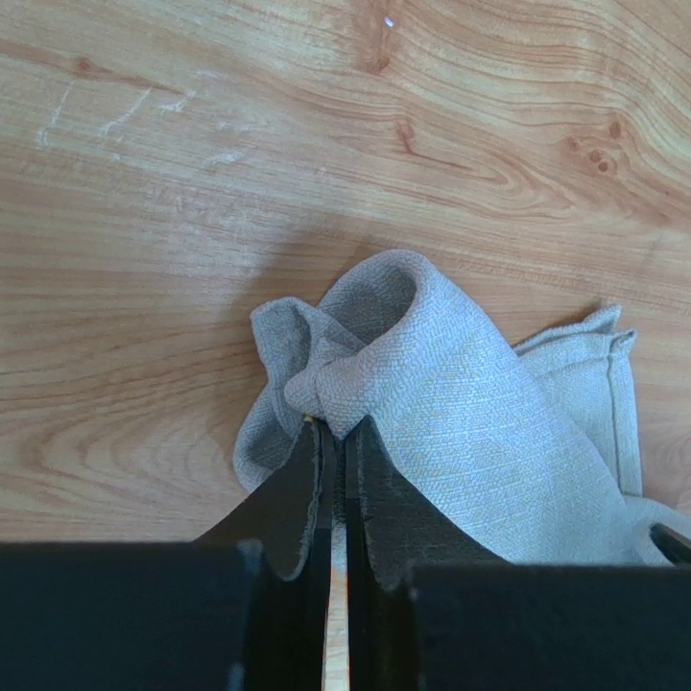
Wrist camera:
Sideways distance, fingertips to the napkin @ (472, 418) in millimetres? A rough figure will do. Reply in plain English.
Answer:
Laterally, the napkin @ (472, 418) lies away from the gripper tips by 35 millimetres right.
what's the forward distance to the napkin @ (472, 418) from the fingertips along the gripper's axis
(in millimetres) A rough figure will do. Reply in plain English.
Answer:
The along-axis distance from the fingertips to the napkin @ (472, 418) works out to 12 millimetres.
